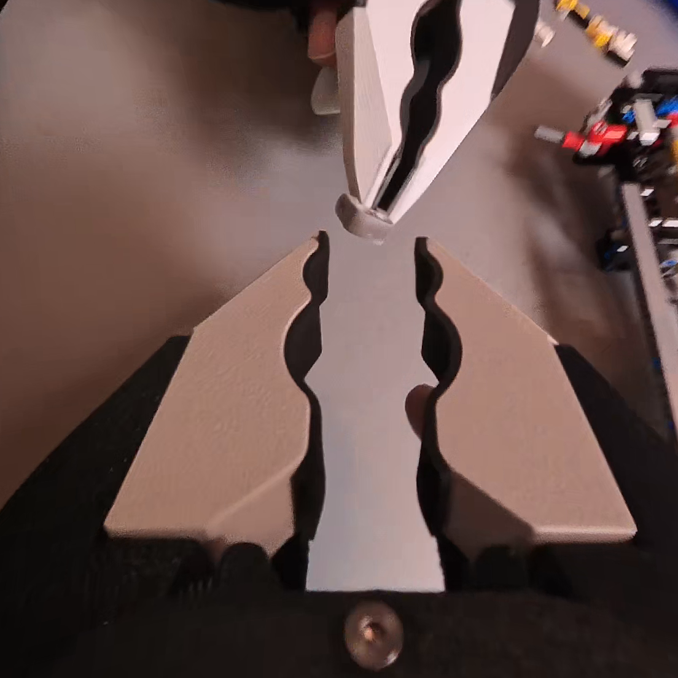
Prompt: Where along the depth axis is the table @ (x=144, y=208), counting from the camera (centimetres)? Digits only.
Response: 21.3

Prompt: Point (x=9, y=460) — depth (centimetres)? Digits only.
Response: 17.2

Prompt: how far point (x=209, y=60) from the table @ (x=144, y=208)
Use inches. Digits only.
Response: 3.8

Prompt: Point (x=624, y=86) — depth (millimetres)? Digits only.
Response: 223

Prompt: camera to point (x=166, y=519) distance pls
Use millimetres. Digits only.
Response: 69

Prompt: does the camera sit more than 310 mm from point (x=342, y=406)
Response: Nope.

